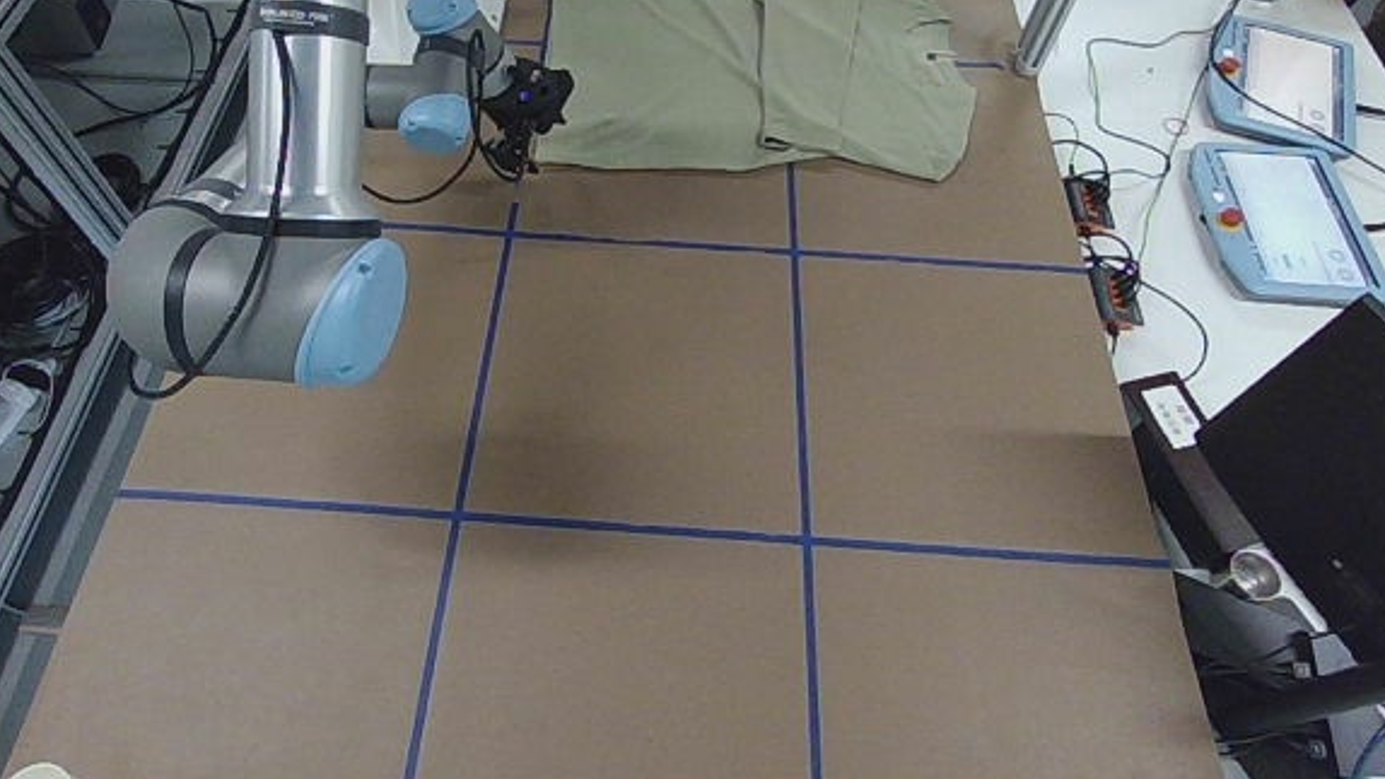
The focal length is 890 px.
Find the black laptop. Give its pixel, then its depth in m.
(1316, 444), 0.861 m
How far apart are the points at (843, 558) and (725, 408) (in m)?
0.22
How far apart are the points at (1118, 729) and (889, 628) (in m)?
0.23
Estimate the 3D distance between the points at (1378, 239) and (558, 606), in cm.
136.1
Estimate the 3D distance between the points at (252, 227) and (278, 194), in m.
0.03
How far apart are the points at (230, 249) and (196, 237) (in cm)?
4.6
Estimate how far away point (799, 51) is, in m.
1.47
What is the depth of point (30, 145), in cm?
170.8
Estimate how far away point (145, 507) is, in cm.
102.4
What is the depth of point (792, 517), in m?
1.02
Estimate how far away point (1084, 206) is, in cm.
137.2
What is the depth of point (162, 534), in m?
1.01
